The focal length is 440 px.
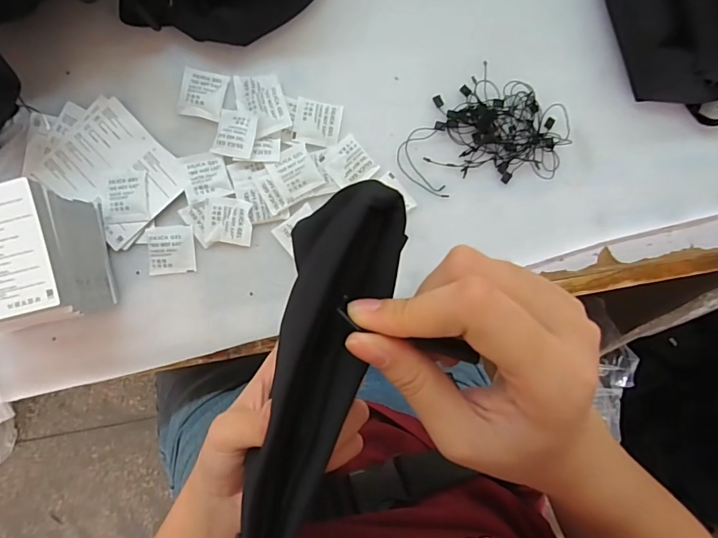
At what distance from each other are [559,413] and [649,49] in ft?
1.26

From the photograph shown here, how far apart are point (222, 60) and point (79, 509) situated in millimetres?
1208

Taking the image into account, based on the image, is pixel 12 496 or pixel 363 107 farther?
pixel 12 496

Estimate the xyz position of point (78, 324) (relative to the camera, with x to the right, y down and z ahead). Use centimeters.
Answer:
(-24.2, 4.8, 37.6)

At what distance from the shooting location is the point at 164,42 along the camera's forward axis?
1.268 feet

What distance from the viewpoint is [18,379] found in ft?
1.22

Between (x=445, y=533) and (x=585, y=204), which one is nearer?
(x=445, y=533)

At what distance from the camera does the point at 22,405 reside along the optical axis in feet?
3.51

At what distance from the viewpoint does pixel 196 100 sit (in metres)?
0.38

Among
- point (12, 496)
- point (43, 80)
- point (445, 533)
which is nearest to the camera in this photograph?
point (445, 533)

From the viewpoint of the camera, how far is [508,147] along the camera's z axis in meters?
0.40

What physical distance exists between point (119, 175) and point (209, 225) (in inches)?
3.54

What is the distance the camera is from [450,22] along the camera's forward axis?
1.341 feet

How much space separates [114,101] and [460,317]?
0.38 m

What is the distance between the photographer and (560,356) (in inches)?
5.31

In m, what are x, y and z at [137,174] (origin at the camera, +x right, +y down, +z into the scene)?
(-0.191, -0.081, 0.375)

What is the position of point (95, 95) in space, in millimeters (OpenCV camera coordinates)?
(-231, -152, 380)

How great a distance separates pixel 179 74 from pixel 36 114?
0.12 m

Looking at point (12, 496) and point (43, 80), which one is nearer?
point (43, 80)

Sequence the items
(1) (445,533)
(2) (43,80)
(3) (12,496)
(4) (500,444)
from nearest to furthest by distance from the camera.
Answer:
(4) (500,444) < (1) (445,533) < (2) (43,80) < (3) (12,496)

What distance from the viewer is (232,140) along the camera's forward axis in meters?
0.38

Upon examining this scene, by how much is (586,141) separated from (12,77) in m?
0.48

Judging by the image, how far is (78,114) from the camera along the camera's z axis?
37.7cm
